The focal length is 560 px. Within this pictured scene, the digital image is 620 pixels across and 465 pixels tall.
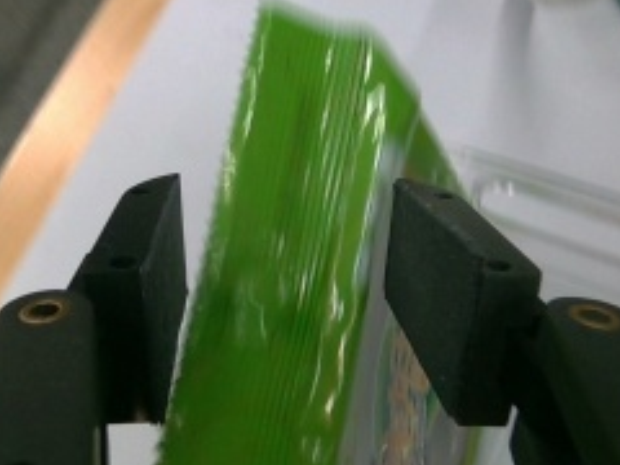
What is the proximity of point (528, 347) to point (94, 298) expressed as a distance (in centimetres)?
6.1

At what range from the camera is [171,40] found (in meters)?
0.30

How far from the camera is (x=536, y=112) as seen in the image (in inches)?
9.79

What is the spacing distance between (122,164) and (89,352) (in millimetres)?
235

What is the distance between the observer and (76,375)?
0.06 metres

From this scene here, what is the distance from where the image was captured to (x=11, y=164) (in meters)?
0.33

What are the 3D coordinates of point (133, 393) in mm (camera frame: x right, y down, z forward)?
(-27, 25, 83)

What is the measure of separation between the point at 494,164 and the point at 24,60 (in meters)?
1.24

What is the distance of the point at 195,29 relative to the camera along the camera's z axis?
0.30m

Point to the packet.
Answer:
(285, 355)

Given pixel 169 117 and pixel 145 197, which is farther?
pixel 169 117

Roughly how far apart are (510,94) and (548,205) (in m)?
0.05

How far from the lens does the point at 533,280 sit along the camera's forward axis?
3.17 inches

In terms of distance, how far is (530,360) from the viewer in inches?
3.11

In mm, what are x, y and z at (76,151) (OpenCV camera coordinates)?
(-133, -46, 307)

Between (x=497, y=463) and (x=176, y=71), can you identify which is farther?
(x=176, y=71)

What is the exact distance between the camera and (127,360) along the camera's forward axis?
0.267 ft

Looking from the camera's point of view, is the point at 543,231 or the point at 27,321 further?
the point at 543,231
